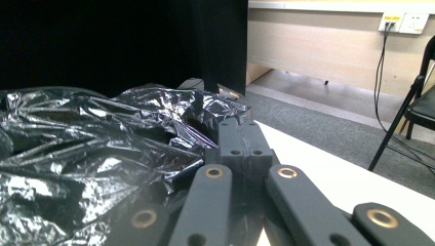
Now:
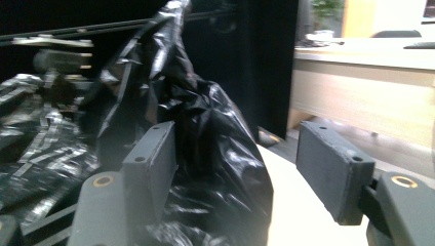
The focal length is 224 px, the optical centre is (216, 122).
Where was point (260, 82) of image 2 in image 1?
[214, 35]
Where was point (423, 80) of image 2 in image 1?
[369, 25]
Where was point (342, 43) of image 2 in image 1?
out of view
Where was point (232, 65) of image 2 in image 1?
[183, 17]
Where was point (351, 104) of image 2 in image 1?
[305, 53]
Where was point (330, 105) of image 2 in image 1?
[286, 56]
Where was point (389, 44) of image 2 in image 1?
out of view
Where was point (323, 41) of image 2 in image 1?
out of view
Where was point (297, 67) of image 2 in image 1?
[253, 18]
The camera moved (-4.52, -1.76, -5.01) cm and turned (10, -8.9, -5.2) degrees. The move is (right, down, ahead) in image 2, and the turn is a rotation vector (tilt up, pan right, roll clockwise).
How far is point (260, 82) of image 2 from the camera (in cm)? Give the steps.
Same point in image 1: (214, 35)
Lens distortion: small
Without the rotation = (214, 35) rotated by (-10, 8.9, 5.2) degrees = (254, 78)
Disparity in x = 254 − 260 = -6 px, too small to triangulate
Depth ≈ 162.3 cm
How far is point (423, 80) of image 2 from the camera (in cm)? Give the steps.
Same point in image 1: (369, 25)
Lens distortion: small
Without the rotation = (369, 25) rotated by (-10, 8.9, 5.2) degrees = (423, 76)
Disparity in y = 76 − 80 = -4 px, too small to triangulate
Depth ≈ 114.3 cm
